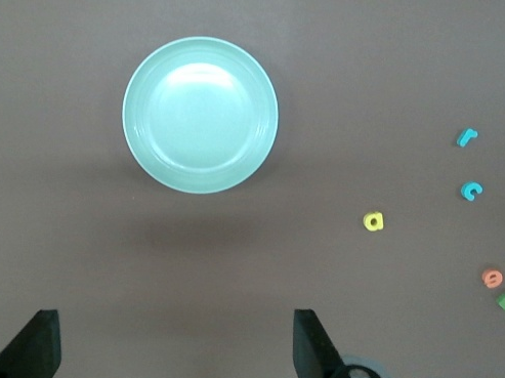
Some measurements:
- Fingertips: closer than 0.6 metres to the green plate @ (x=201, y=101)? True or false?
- true
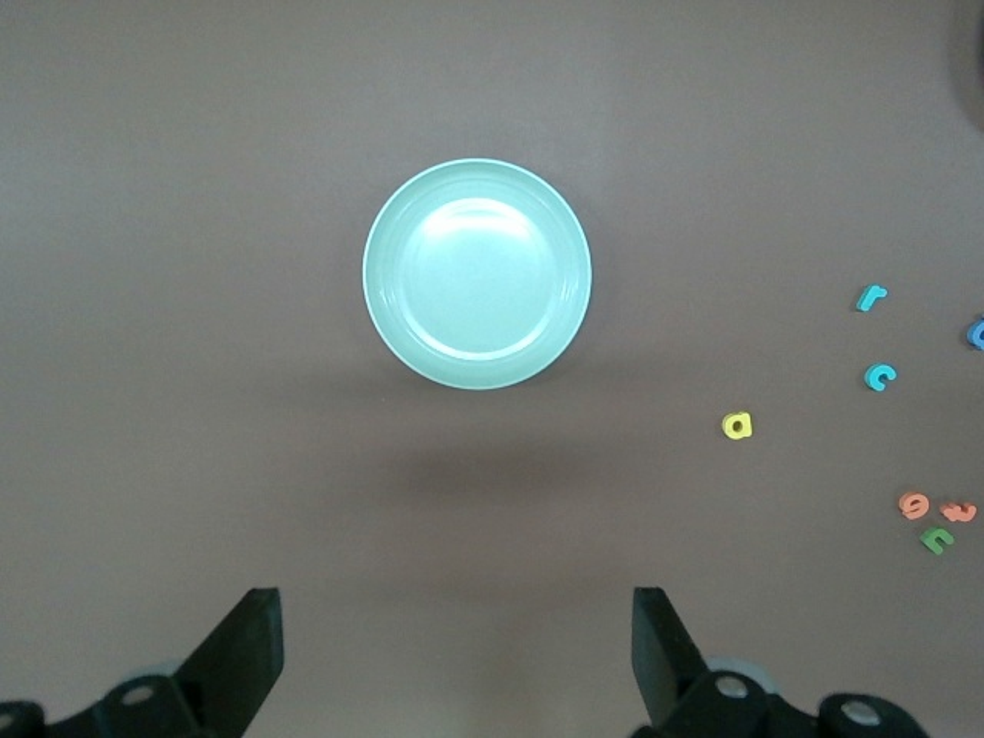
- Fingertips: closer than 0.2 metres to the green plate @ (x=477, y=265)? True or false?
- false
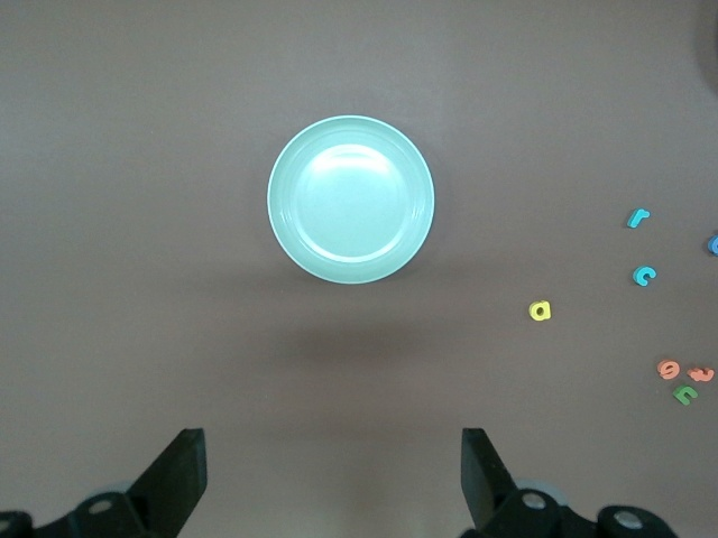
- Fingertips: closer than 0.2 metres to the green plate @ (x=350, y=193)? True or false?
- false
